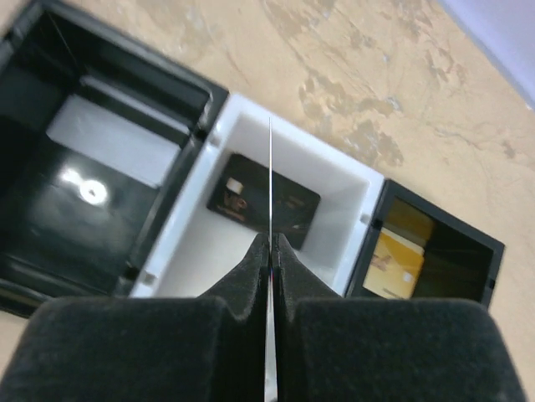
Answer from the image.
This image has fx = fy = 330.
- Identify whether the gold card at (394, 268) is left or right of the gripper in the image.
a: left
b: right
- b
- Along the direction of approach, how far does the thin credit card at (240, 196) lie ahead of the tips?
a: 6.8 cm
b: 9.8 cm
- b
- What is the lateral distance, with direction, from the gripper tips to the thin credit card at (240, 196)?
a: left 2.6 cm
b: right 2.6 cm
- a
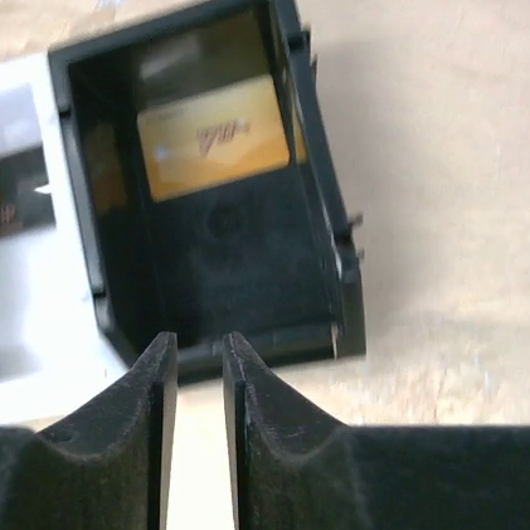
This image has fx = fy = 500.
- Along the direction of approach, how far does the gold credit card at (215, 137) lie ahead of the tips?
a: 17.5 cm
b: 27.7 cm
c: 11.1 cm
- a
- What is the lateral distance, with direction, from the gripper tips to the gold credit card at (215, 137)? Give it in cm.
- right 0.9 cm
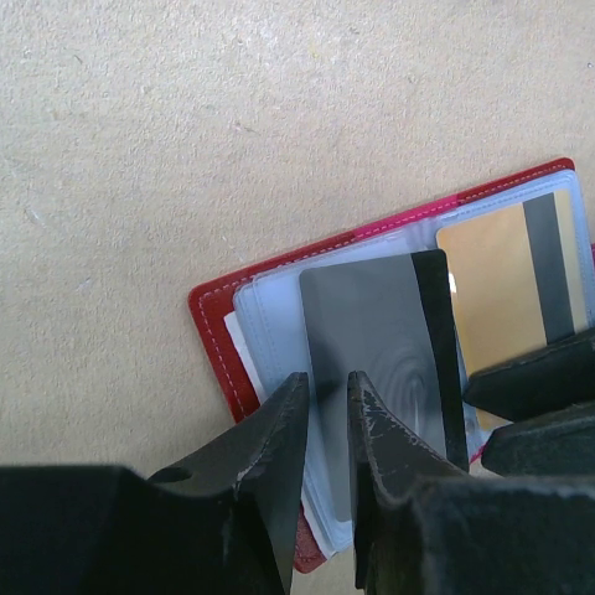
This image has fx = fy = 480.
- Along the direction of approach, how far does the gold credit card at (513, 254) lie ahead of the tips?
a: 11.2 cm
b: 5.3 cm
- b
- What is the lateral distance, with direction, from the gripper tips to the gold credit card at (513, 254)?
a: left 6.9 cm
b: right 6.9 cm
- b
